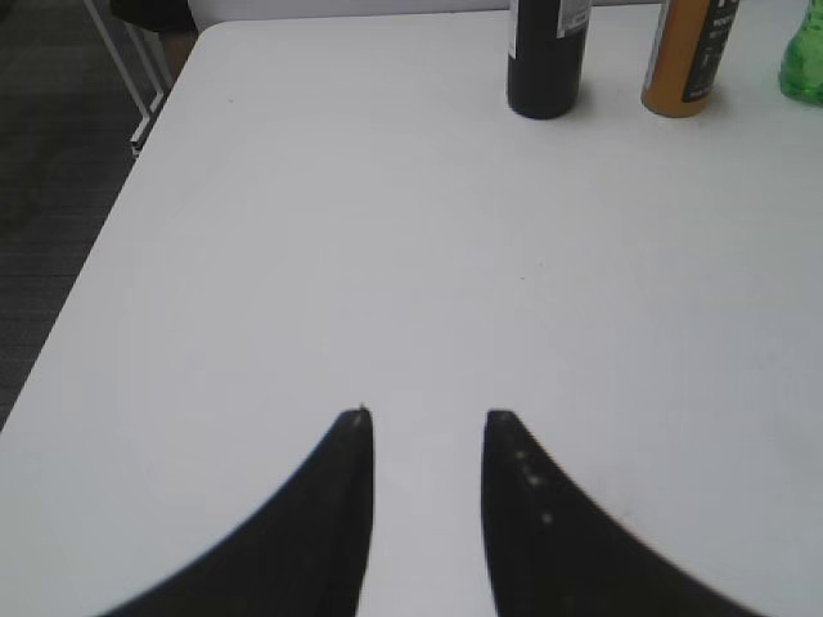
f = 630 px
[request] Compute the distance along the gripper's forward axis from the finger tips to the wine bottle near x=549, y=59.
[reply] 41.6 cm
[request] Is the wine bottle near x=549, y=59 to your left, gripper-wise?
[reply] no
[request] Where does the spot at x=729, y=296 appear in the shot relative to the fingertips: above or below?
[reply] above
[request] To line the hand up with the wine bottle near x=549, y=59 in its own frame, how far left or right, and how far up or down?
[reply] 9.9 cm to the right, 6.4 cm up
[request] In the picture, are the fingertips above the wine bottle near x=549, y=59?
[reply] no
